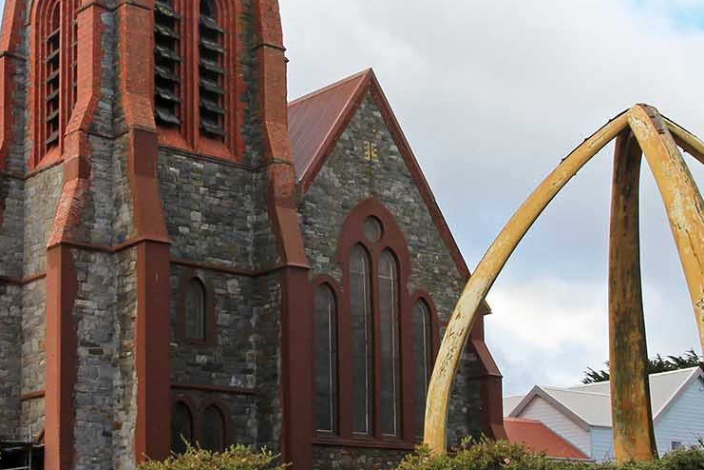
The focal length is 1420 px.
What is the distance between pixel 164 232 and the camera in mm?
32401

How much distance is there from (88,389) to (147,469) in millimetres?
10600

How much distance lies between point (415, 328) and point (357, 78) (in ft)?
23.5

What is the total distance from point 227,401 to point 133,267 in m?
4.27

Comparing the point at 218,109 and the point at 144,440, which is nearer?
the point at 144,440

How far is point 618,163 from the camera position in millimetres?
21361

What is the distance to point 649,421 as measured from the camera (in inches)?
809

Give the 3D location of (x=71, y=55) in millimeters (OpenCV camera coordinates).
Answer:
(-7256, -4632, 36304)

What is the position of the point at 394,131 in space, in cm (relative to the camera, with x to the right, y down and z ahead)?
(120, -290, 3985)

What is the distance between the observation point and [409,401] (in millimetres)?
37680

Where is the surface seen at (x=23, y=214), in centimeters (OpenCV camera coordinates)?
(-838, -52, 3588)

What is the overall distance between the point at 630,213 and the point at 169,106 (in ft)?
55.2

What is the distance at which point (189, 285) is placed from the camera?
3420 centimetres

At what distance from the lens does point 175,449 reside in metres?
33.1

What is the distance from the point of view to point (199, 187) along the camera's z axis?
1381 inches

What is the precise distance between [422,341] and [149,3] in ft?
38.2

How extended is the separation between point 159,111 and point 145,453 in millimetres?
9087

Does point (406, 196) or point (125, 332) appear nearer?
point (125, 332)

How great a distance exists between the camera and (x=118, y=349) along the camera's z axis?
106 ft

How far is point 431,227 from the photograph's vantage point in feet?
131
